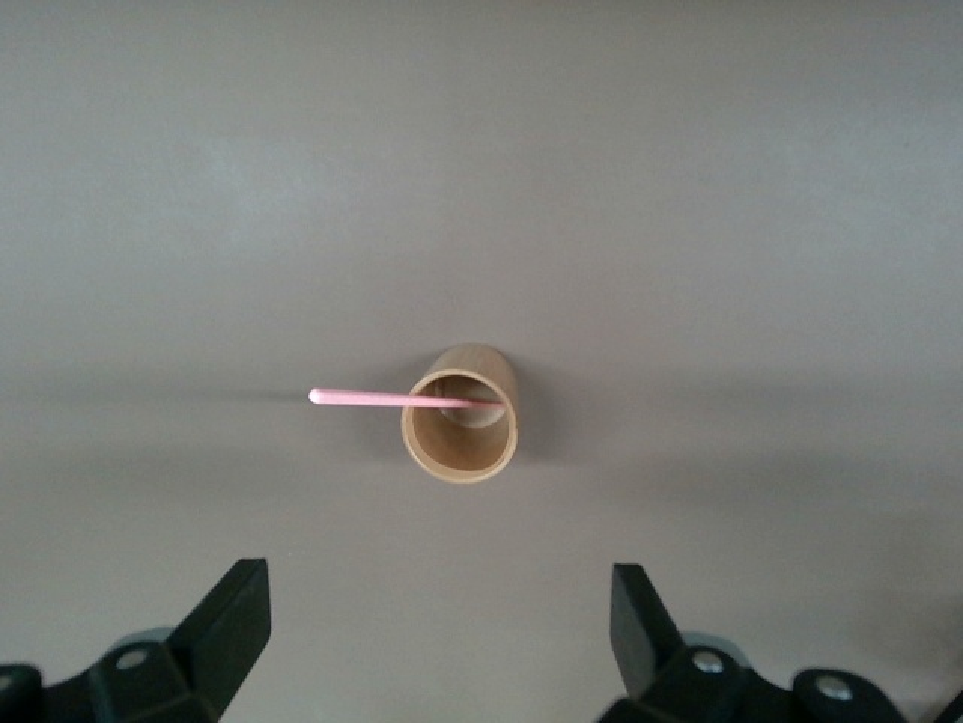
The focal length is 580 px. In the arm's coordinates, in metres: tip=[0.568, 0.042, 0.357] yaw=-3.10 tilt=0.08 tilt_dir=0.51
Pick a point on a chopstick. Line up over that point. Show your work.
Chopstick: pixel (408, 398)
Spot straight below the gripper: (498, 369)
Gap right in the picture ≈ -0.055 m
Gap up in the picture ≈ 0.003 m
Picture right, in the arm's axes = (cos(yaw), sin(yaw)) = (cos(-3.10), sin(-3.10)) = (-0.999, -0.042)
Picture up, in the arm's axes = (-sin(yaw), cos(yaw)) = (0.042, -0.999)
Move = gap right × picture right + gap up × picture up = -0.055 × (-0.999, -0.042) + 0.003 × (0.042, -0.999) = (0.055, -0.001) m
Target = tip + move = (0.568, 0.042) + (0.055, -0.001) = (0.623, 0.041) m
Distance to move = √(0.055² + (-0.001)²) = 0.055 m
Lined up to begin with (within 0.02 m)? 0.055 ≥ 0.02, so no
